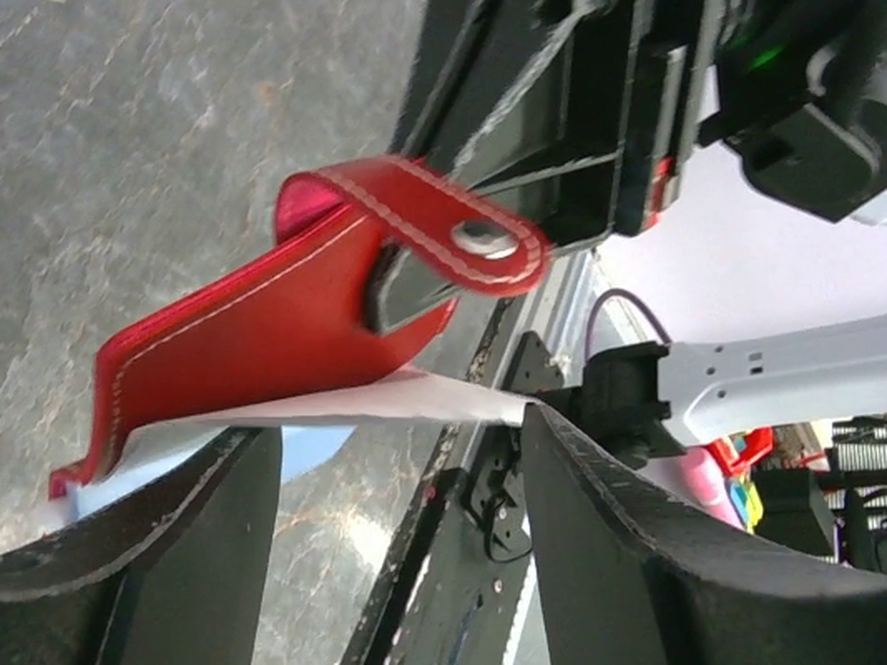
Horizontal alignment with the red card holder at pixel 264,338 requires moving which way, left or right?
My answer: left.
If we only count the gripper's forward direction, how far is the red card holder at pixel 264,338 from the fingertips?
0.6 cm in the pointing direction.
